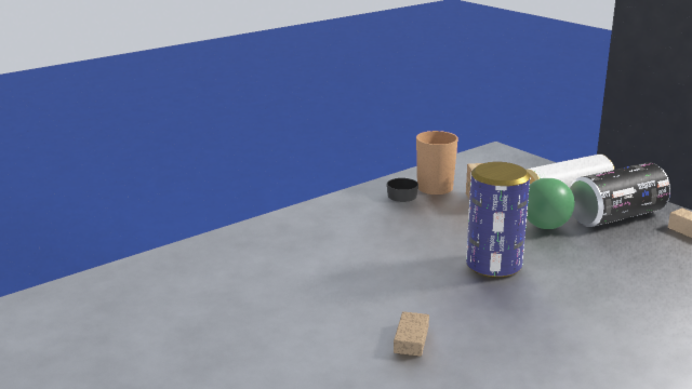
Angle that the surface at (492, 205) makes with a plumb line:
0°
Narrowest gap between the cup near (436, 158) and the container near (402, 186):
0.9 cm
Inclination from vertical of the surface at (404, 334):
90°
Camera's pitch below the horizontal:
23°
